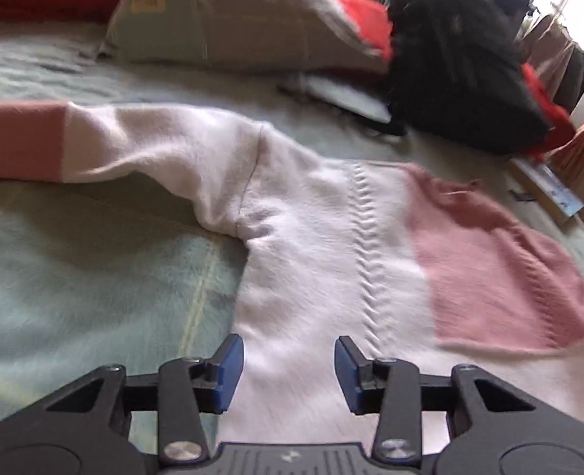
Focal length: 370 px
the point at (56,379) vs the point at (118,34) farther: The point at (118,34).
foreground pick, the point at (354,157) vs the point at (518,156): The point at (354,157).
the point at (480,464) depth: 4.9 cm.
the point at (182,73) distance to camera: 44.5 cm.
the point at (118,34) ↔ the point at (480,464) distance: 57.8 cm.
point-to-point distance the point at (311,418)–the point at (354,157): 31.9 cm.
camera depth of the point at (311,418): 17.4 cm.
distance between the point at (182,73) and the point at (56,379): 42.2 cm.
